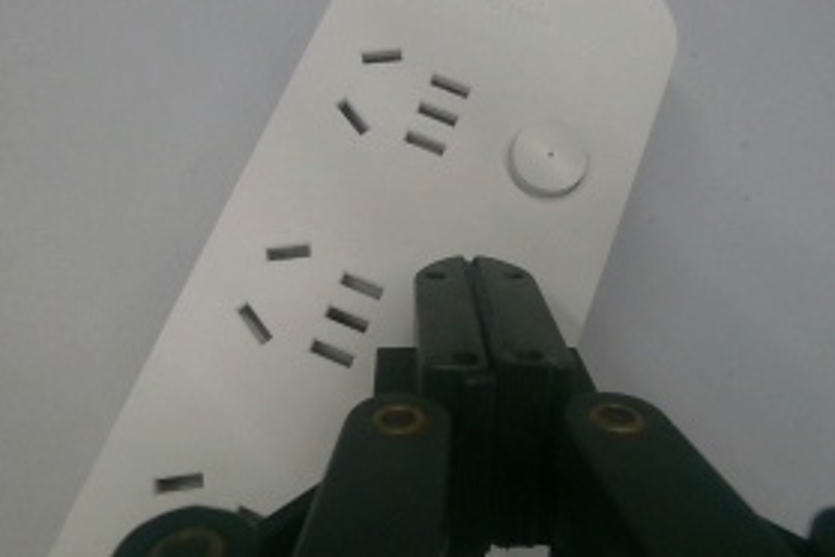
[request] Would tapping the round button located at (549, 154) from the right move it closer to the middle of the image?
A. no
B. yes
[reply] B
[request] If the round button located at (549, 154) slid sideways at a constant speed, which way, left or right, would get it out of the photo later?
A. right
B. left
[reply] B
